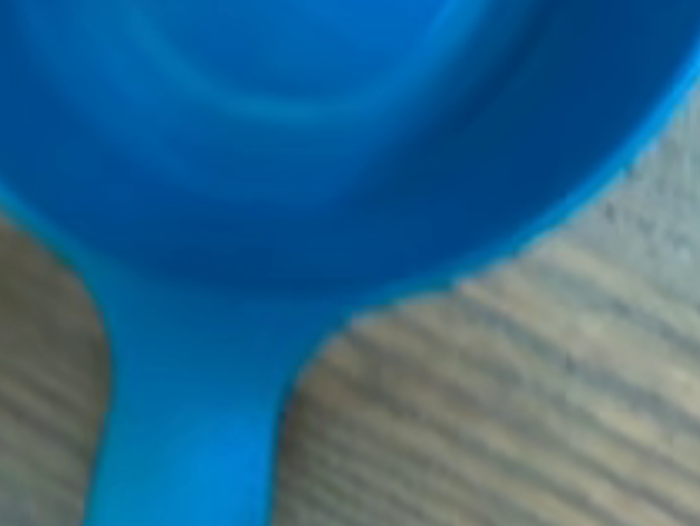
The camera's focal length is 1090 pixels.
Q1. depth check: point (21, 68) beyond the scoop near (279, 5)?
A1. No.

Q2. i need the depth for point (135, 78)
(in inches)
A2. Around 5.9 in.

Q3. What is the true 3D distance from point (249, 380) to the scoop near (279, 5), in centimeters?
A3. Around 6.2 cm.

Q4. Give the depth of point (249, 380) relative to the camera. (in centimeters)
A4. Around 10.7 cm.

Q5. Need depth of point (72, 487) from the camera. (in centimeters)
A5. Around 15.9 cm.

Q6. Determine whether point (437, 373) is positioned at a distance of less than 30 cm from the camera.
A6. Yes.

